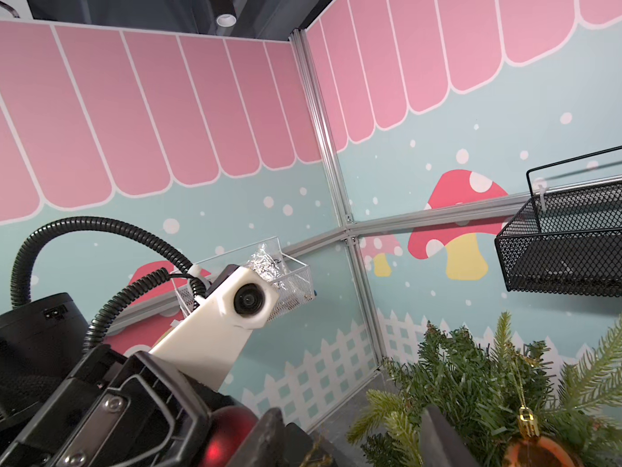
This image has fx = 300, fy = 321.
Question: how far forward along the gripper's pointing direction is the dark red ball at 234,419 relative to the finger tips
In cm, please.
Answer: 1.3 centimetres

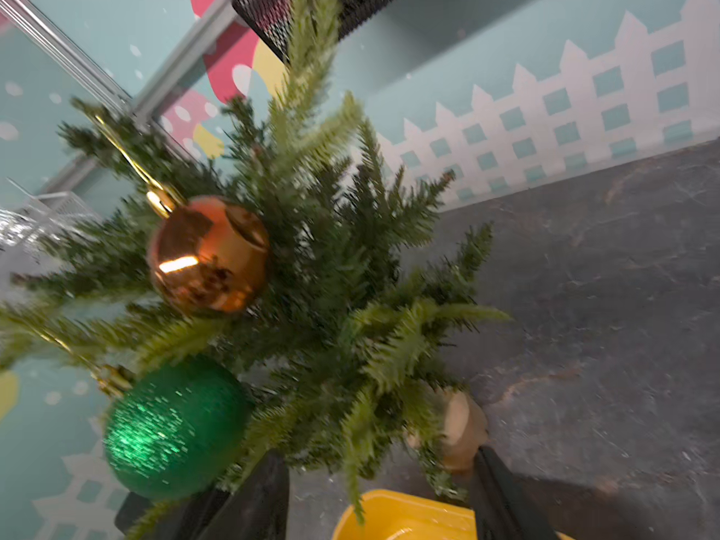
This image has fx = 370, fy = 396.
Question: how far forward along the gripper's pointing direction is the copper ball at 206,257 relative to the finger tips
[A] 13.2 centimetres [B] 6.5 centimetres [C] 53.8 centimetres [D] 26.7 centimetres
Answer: [B] 6.5 centimetres

